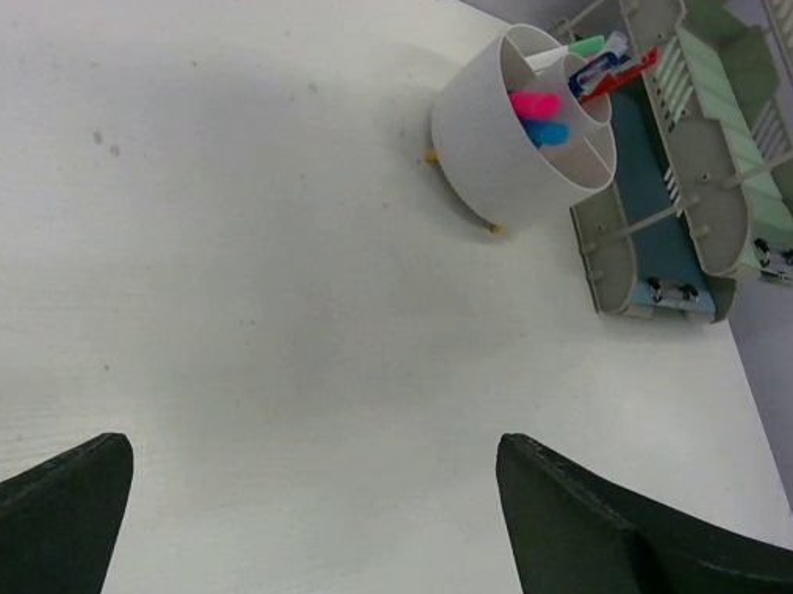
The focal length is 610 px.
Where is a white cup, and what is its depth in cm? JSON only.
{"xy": [496, 169], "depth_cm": 47.0}
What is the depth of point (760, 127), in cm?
70.3
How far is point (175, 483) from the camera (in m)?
0.323
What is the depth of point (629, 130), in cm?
70.2
